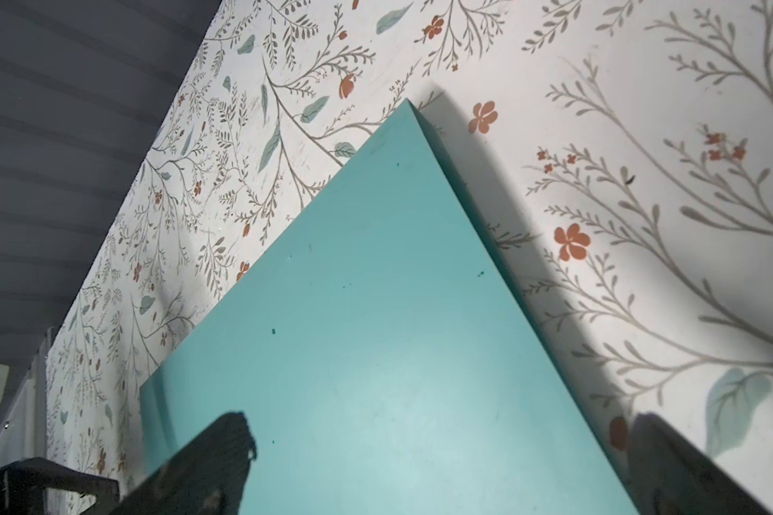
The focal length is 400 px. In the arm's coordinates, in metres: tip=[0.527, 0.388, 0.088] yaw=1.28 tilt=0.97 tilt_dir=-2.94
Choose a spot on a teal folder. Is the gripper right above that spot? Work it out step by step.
Teal folder: at (431, 459)
Going straight down, the gripper lands at: (531, 410)
Error right in the image ≈ -0.046 m
Error up in the image ≈ -0.019 m
Image right, in the arm's axes = (cos(yaw), sin(yaw)) = (cos(1.28), sin(1.28)) = (0.287, 0.958)
Image up, in the arm's axes = (-sin(yaw), cos(yaw)) = (-0.958, 0.287)
Move = error right × image right + error up × image up = -0.046 × (0.287, 0.958) + (-0.019) × (-0.958, 0.287) = (0.005, -0.050) m
Target = tip + move = (0.527, 0.388) + (0.005, -0.050) = (0.532, 0.338) m
Distance to move = √(0.005² + (-0.050)²) = 0.050 m
Lined up (within 0.02 m)? 0.050 ≥ 0.02, so no
